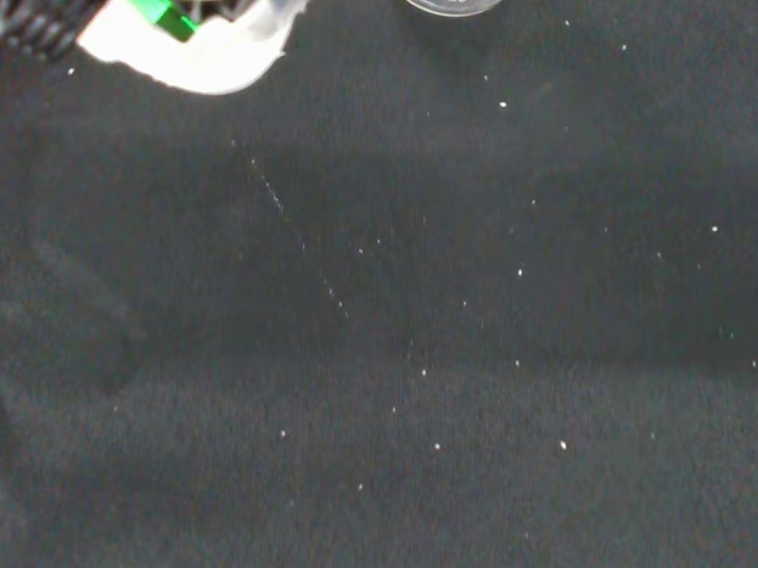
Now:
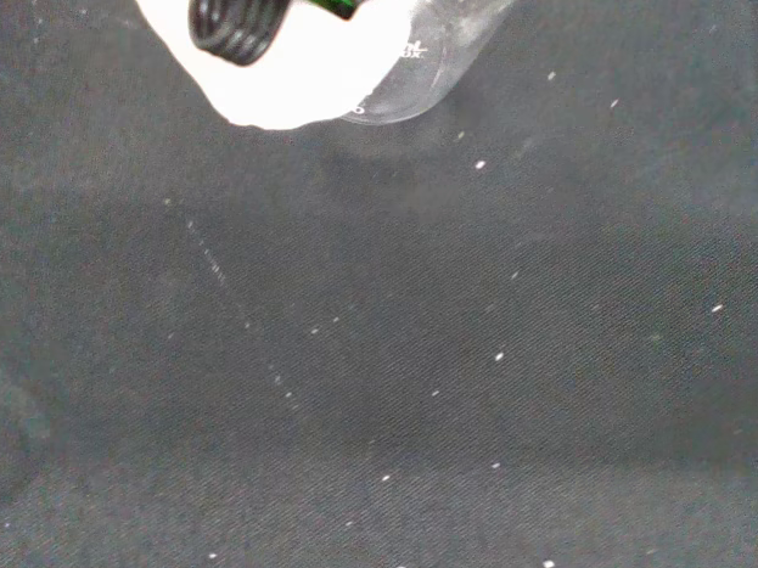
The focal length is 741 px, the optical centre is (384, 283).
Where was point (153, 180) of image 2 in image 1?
[221, 124]
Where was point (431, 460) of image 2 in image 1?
[462, 359]
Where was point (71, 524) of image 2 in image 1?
[166, 409]
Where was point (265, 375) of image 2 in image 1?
[321, 288]
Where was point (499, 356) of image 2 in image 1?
[520, 272]
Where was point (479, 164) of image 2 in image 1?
[503, 105]
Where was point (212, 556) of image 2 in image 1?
[283, 434]
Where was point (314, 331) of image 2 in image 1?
[360, 251]
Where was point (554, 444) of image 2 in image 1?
[568, 346]
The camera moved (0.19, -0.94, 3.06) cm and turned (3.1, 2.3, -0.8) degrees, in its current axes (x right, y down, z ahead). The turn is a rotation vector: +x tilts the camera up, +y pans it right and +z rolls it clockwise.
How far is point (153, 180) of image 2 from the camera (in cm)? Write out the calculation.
In image 1: (221, 124)
Lens distortion: small
Corrected for the turn = (221, 124) rotated by (-3.1, -2.3, 0.8) degrees = (193, 162)
Disparity in x = 193 − 153 = 40 px
Pixels from centre = 193 − 384 = -191 px
Depth = (focal length × move right − pixels from centre × move ahead) / disparity = (741 × 0.19 − (-191) × 3.06) / 40 = (140.79 − (-584.46)) / 40 = 725.25 / 40 = 18.1 cm
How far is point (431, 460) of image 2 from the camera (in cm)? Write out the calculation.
In image 1: (462, 359)
Lens distortion: small
Corrected for the turn = (462, 359) rotated by (-3.1, -2.3, 0.8) degrees = (431, 400)
Disparity in y = 400 − 460 = -60 px
Pixels from centre = 400 − 283 = 117 px
Depth = (focal length × move down − pixels from centre × move ahead) / disparity = (741 × (-0.94) − 117 × 3.06) / (-60) = (-696.54 − 358.02) / (-60) = -1054.56 / (-60) = 17.6 cm
